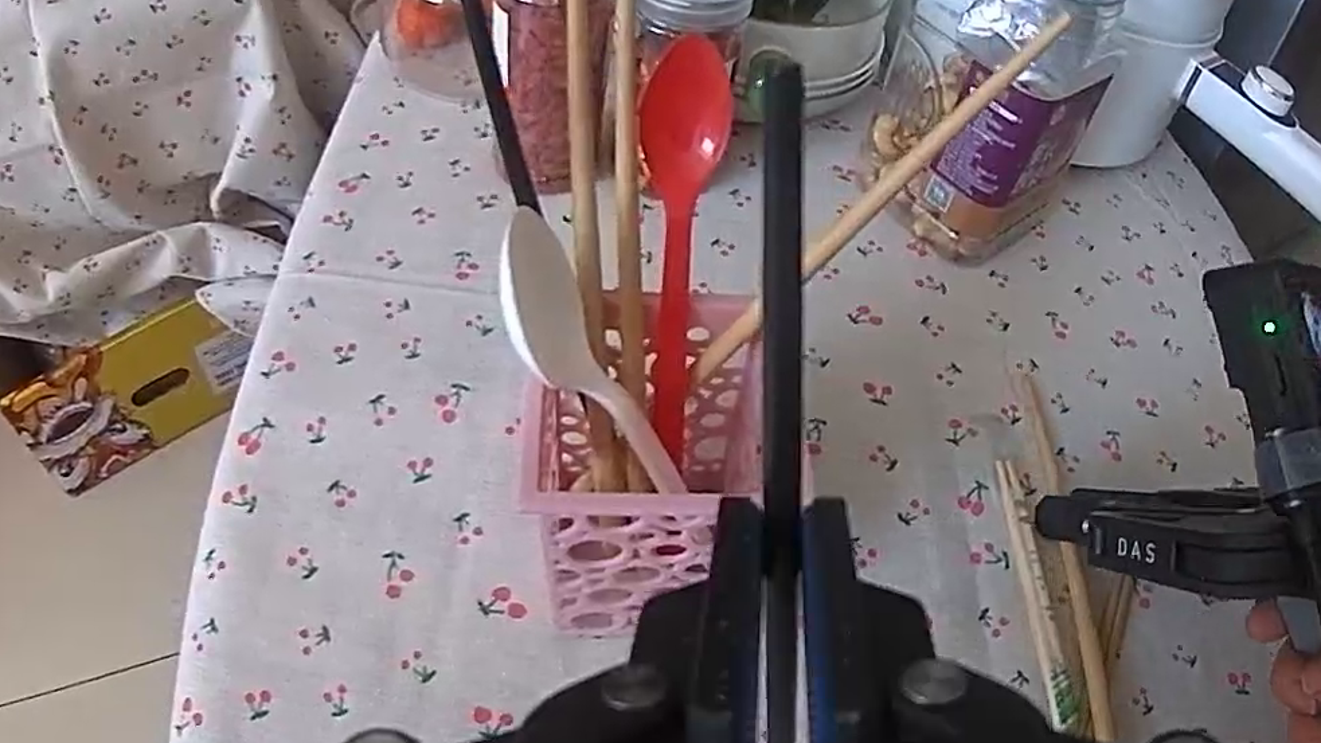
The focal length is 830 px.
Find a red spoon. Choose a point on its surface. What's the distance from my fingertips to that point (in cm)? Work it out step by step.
Where the fingertips would meet: at (777, 532), depth ≈ 13.1 cm
Red spoon: at (683, 118), depth ≈ 22.9 cm
Forward = object depth - fingertip depth = 22.9 - 13.1 = 9.8 cm
Right of the fingertips ≈ -2.7 cm
Down from the fingertips ≈ -9.1 cm
Distance = sqrt(forward^2 + right^2 + down^2) = sqrt(9.8^2 + (-2.7)^2 + (-9.1)^2) = 13.6 cm
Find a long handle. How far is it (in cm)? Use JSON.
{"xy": [848, 227], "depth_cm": 22.9}
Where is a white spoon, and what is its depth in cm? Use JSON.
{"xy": [542, 307], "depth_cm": 20.7}
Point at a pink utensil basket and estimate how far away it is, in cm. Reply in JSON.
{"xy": [616, 550], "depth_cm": 22.3}
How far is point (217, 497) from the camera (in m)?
0.264
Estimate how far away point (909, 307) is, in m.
0.409
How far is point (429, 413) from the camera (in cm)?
31.1
